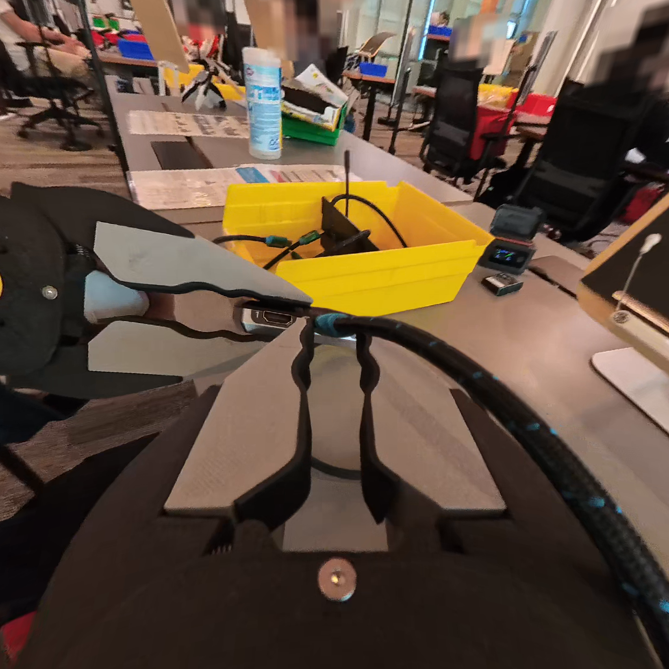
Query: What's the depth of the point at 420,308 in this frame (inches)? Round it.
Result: Looks like 18 inches.
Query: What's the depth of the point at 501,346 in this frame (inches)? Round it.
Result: Looks like 16 inches.
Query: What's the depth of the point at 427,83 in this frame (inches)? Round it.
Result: Looks like 193 inches.
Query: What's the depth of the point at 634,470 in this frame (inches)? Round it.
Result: Looks like 12 inches.
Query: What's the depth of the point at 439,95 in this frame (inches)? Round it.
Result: Looks like 95 inches.
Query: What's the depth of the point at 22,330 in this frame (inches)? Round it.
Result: Looks like 6 inches.
